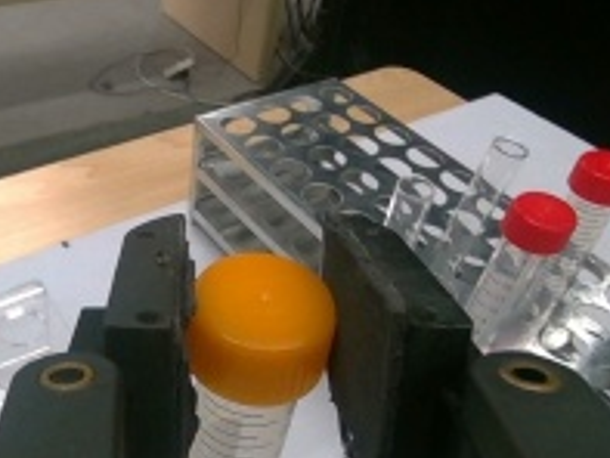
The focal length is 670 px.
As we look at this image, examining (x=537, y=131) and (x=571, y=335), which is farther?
(x=537, y=131)

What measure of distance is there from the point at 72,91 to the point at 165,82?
0.273 m

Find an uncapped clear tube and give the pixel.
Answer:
[500,177]

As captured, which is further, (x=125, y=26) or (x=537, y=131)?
(x=125, y=26)

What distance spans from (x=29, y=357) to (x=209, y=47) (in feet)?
6.750

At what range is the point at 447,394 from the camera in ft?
0.262

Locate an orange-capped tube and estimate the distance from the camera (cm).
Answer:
(252, 357), 8.5 cm

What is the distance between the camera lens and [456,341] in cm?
7.9

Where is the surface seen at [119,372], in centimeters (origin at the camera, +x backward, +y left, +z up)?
(-6.8, 1.9, -1.5)

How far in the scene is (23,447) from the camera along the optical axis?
0.184ft

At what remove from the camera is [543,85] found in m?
1.278

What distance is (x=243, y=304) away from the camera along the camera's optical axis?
89 mm

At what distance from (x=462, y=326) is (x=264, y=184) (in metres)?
0.258

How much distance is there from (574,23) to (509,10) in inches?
5.01

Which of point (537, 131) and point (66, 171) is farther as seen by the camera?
point (537, 131)

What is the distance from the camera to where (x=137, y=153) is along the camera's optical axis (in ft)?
1.595

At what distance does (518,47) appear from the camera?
4.251 feet

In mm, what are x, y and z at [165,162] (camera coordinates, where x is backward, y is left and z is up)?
(-482, 102, 48)

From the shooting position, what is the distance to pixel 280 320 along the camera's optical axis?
0.291 feet
